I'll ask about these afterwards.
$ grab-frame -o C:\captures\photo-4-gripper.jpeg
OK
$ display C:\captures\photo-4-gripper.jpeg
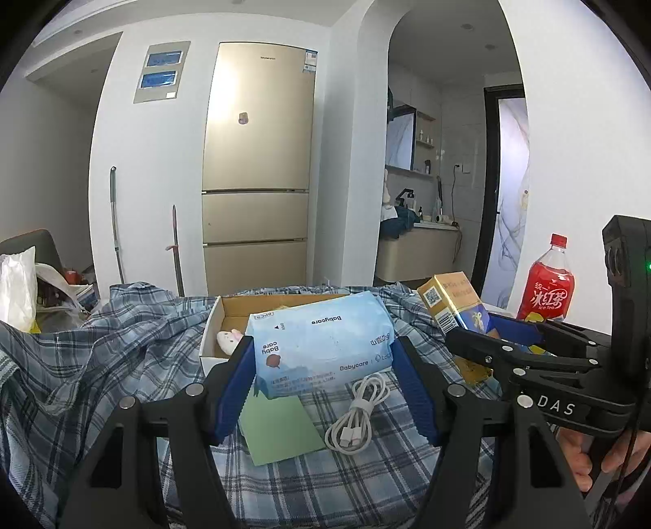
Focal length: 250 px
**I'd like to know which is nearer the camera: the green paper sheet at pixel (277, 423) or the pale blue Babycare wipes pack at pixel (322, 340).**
the pale blue Babycare wipes pack

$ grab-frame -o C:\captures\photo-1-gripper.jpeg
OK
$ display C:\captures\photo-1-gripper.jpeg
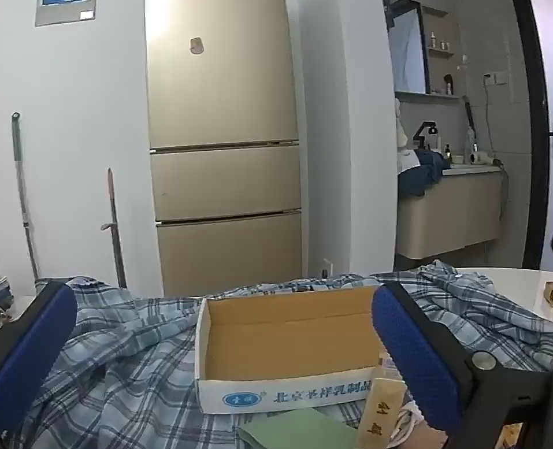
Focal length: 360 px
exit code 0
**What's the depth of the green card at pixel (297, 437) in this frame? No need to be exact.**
0.2 meters

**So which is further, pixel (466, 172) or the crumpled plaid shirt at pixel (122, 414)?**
pixel (466, 172)

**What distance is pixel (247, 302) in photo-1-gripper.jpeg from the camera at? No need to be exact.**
0.5 meters

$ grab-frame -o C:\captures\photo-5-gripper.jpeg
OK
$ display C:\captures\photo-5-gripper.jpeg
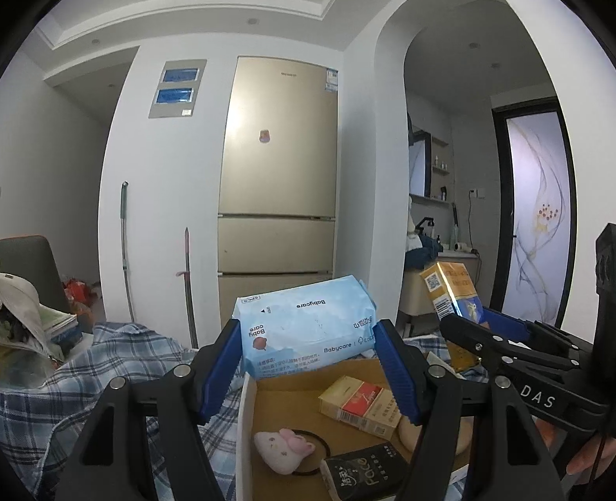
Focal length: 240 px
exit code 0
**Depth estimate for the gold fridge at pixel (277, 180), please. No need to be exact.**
1.0 meters

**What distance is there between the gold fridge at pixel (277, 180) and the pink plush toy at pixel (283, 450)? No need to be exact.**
1.0 meters

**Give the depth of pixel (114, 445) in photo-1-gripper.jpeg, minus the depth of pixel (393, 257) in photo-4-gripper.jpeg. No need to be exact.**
-1.4 meters

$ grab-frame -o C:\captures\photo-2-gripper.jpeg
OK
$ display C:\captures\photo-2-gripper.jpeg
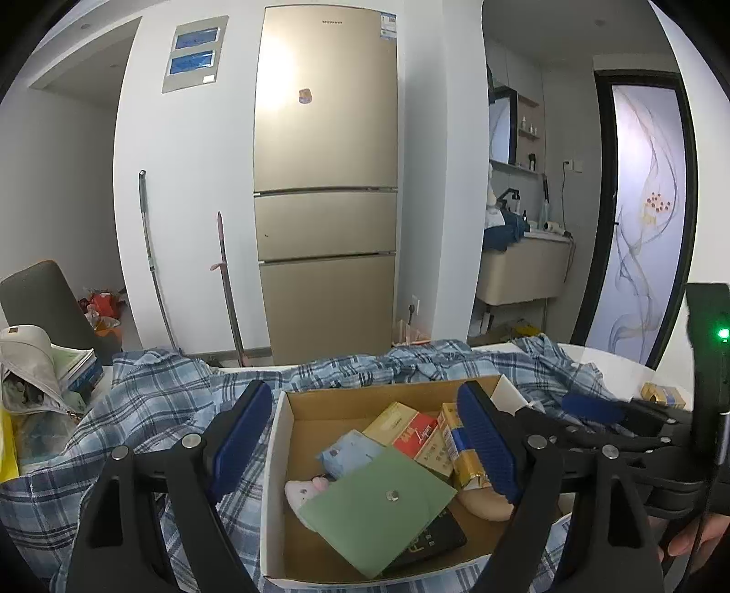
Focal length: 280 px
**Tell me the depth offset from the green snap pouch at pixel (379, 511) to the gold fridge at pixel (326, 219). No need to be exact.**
0.8 meters

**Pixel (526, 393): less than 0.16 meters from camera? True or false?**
false

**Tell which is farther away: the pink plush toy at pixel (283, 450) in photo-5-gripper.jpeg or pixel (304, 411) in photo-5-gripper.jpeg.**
pixel (304, 411) in photo-5-gripper.jpeg

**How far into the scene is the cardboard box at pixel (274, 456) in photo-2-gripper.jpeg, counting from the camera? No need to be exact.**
0.2 meters

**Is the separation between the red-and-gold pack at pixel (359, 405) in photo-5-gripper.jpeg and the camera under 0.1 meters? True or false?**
false

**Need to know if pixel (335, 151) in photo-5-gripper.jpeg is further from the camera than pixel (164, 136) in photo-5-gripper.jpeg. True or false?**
false

